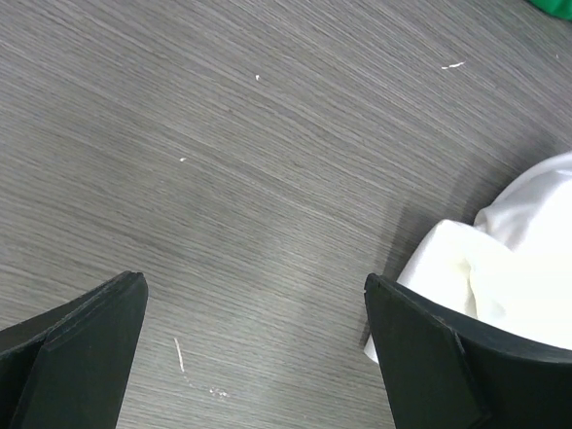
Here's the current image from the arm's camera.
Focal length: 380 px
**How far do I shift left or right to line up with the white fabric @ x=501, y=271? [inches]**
6.2 in to the right or so.

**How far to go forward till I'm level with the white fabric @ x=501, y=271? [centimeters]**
That'd be 5.6 cm.

